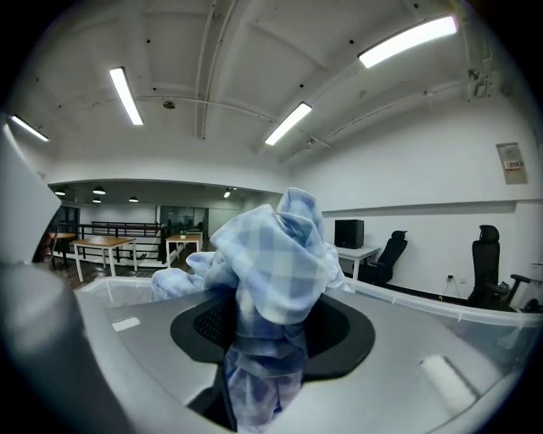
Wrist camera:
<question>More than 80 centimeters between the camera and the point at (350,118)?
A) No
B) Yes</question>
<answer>B)</answer>
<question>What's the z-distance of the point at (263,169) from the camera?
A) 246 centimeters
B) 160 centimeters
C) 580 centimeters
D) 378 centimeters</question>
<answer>D)</answer>
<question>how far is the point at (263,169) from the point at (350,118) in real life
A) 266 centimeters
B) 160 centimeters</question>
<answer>A)</answer>
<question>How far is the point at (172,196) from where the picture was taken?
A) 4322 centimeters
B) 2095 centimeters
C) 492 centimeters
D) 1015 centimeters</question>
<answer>C)</answer>
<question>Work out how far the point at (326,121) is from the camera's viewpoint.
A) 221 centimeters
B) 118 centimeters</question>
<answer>A)</answer>
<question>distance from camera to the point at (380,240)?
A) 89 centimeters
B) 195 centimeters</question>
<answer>B)</answer>
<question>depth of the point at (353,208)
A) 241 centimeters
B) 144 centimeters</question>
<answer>A)</answer>
